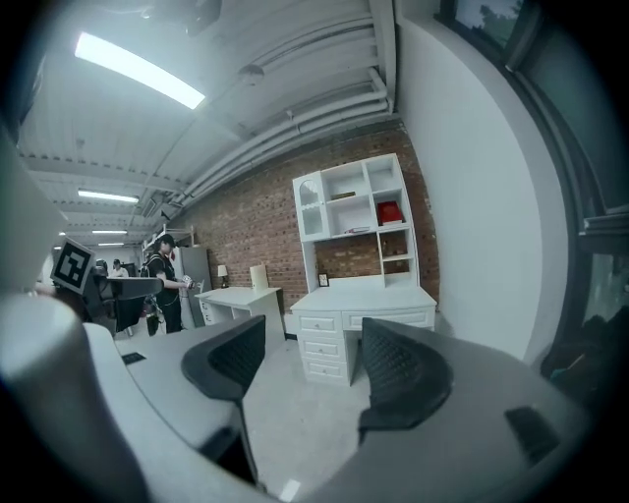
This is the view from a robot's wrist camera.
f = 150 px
Q1. I'd like the distance from the camera to the cabinet door at (309, 208).
(a) 1.37 meters (b) 0.70 meters
A1. (a) 1.37 meters

Q2. Estimate the distance that separates the cabinet door at (309, 208) and pixel (314, 346).
(a) 0.55 meters (b) 0.81 meters (c) 1.19 meters (d) 1.74 meters
A2. (c) 1.19 meters

Q3. Estimate depth: pixel (369, 157).
(a) 1.44 meters (b) 0.77 meters (c) 2.69 meters
A3. (a) 1.44 meters

Q4. Give me the range from the camera to pixel (404, 227).
(a) 2.32 meters (b) 10.45 meters (c) 4.92 meters (d) 1.09 meters
A4. (d) 1.09 meters

Q5. Find the depth of pixel (437, 195).
(a) 1.05 meters (b) 0.23 meters (c) 0.11 meters (d) 0.49 meters
A5. (a) 1.05 meters

Q6. Tell me if pixel (410, 295) is nearer to the camera than 1.6 meters.
(a) Yes (b) No
A6. (a) Yes

Q7. Is pixel (314, 346) nearer to the camera than pixel (291, 156), or the other way round?
(a) pixel (314, 346) (b) pixel (291, 156)
A7. (a) pixel (314, 346)

